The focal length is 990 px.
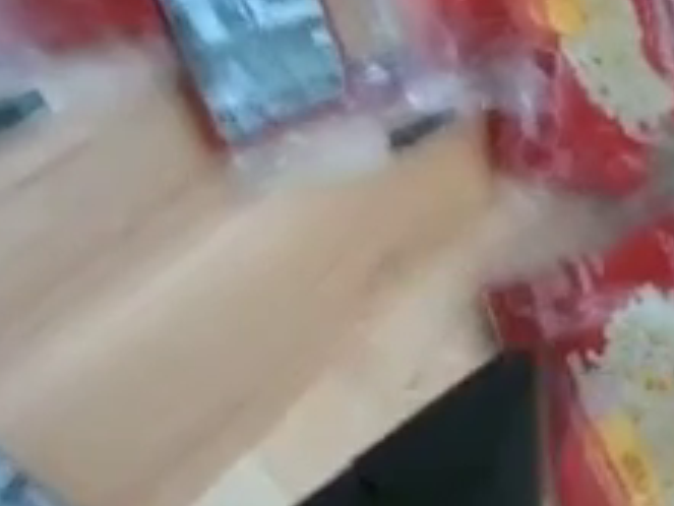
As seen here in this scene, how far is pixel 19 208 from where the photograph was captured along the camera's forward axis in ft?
0.758

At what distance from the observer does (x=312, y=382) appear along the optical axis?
25.9cm

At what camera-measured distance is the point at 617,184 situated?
1.023 feet

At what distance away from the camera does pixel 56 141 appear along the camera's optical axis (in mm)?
238

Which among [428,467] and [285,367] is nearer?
[428,467]

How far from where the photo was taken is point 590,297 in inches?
11.50

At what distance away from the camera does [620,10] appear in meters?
0.328

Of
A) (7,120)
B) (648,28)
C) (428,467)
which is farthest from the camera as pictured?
(648,28)

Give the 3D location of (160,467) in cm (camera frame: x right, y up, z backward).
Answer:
(-3.7, -4.7, -23.6)

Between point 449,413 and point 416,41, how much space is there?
0.211m

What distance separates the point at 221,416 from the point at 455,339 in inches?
2.82

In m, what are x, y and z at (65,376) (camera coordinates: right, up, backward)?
(-0.055, -0.026, -0.229)

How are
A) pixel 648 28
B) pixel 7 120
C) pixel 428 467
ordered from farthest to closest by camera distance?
1. pixel 648 28
2. pixel 7 120
3. pixel 428 467

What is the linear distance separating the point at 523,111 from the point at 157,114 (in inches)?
4.30

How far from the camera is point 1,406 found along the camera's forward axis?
0.222m

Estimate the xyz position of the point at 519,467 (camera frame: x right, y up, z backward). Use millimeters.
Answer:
(16, -19, -87)

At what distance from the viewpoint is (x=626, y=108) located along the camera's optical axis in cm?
32.1

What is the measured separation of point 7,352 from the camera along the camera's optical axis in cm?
22.5

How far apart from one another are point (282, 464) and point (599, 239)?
12.4 centimetres

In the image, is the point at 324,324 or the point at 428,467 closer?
the point at 428,467

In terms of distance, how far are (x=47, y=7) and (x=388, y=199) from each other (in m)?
0.096

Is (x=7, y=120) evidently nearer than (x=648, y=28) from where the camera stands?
Yes

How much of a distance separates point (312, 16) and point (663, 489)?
0.566ft
